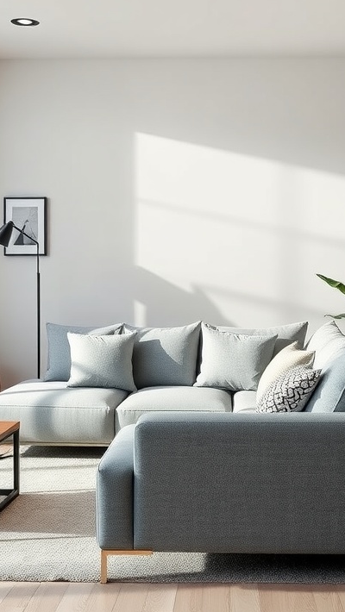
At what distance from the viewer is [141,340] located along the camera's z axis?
5486 mm

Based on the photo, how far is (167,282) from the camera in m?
6.13

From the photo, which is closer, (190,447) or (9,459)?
(190,447)

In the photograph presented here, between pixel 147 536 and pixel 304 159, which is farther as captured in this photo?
pixel 304 159

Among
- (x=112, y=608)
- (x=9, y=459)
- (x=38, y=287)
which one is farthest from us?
(x=38, y=287)

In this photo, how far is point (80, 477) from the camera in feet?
15.0

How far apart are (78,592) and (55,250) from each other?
348cm

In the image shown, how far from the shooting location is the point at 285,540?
3.11 m

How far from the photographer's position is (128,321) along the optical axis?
6165 mm

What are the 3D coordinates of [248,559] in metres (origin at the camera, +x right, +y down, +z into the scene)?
(0.31, 1.02, 3.36)

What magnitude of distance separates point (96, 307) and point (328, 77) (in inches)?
94.4

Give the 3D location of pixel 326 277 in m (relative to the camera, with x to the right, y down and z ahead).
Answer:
(1.06, -0.19, 5.69)

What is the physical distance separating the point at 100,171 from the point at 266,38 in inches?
61.7

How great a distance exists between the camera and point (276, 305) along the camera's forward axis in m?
6.08

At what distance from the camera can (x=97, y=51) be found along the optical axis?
5825mm

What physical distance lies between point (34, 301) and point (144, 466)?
10.8 ft

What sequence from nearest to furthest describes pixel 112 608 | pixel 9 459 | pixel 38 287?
1. pixel 112 608
2. pixel 9 459
3. pixel 38 287

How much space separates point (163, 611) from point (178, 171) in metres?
3.78

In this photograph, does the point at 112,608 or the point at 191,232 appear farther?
the point at 191,232

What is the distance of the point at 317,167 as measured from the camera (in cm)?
599

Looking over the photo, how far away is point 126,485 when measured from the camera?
3147 millimetres

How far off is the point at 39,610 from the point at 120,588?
1.09ft

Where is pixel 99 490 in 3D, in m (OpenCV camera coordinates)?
(-0.28, 0.70, 3.17)
